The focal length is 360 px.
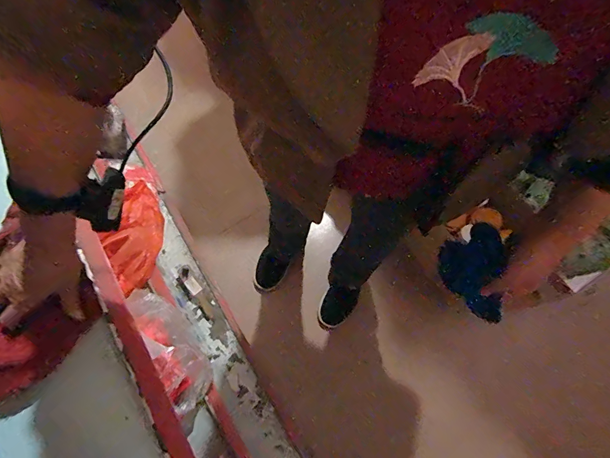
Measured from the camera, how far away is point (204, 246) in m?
1.19

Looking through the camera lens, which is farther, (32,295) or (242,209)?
(242,209)

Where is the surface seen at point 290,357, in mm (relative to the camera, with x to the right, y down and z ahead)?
(-46, 397, 1109)

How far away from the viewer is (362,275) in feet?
3.93

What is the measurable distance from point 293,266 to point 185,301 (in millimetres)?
371

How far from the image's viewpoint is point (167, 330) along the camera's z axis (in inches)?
27.51

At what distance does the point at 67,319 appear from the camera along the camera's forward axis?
0.46 meters

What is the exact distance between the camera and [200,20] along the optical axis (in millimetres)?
282

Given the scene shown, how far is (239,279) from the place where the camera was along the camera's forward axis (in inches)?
46.12

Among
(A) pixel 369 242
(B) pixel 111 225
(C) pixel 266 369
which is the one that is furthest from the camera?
(A) pixel 369 242

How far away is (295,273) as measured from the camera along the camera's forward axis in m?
1.20

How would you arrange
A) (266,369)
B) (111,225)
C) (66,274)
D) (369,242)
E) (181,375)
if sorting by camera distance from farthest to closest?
(369,242) → (266,369) → (181,375) → (66,274) → (111,225)

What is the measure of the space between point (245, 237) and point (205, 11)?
0.98 m

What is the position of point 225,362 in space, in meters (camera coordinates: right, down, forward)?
(-0.212, 0.358, 0.957)

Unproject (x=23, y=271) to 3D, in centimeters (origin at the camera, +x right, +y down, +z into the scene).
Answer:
(-33.8, 5.1, 42.2)

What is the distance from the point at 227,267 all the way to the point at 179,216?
22.9cm

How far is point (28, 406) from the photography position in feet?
1.43

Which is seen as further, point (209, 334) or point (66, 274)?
point (209, 334)

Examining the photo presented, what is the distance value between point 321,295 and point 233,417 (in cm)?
44.7

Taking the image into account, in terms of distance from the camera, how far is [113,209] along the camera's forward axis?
39.4 cm

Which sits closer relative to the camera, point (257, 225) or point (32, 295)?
point (32, 295)

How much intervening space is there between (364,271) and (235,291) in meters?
0.42

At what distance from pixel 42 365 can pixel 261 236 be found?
2.717ft
